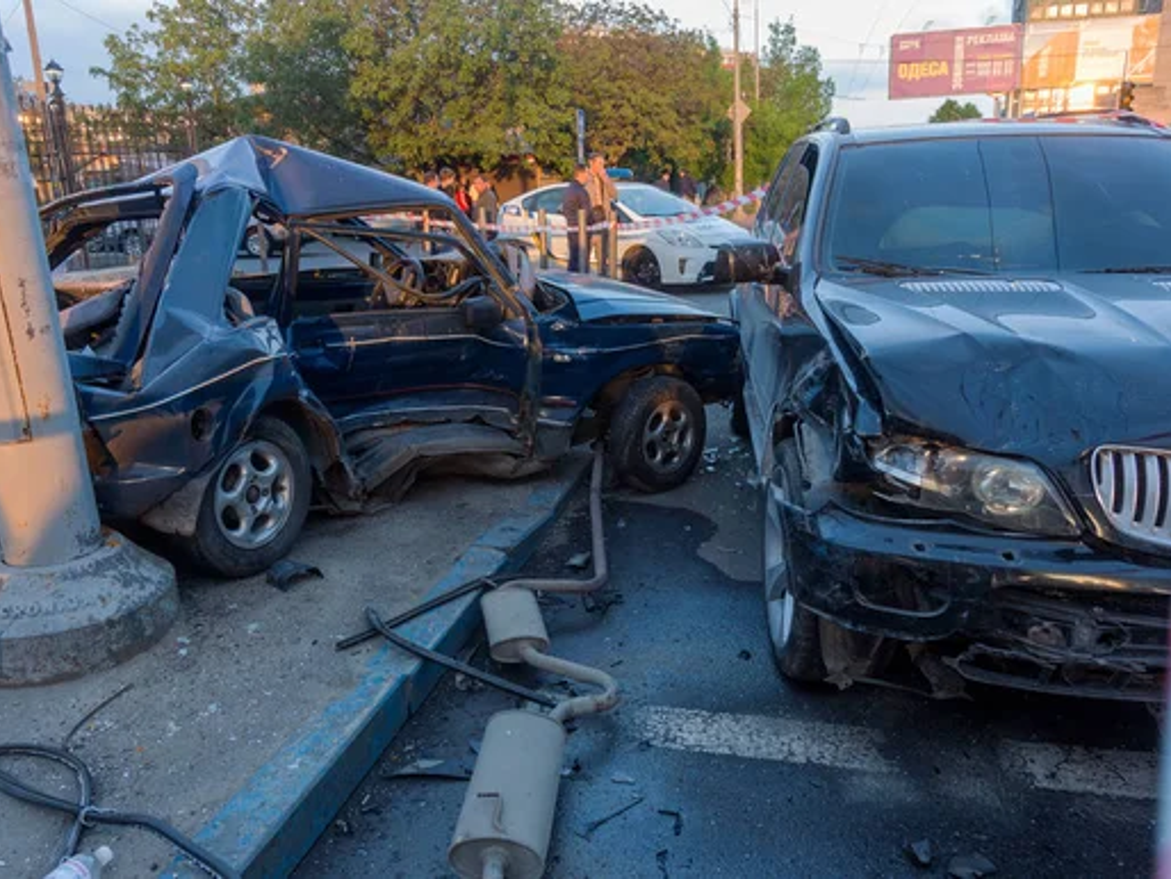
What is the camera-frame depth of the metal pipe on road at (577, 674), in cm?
327.9
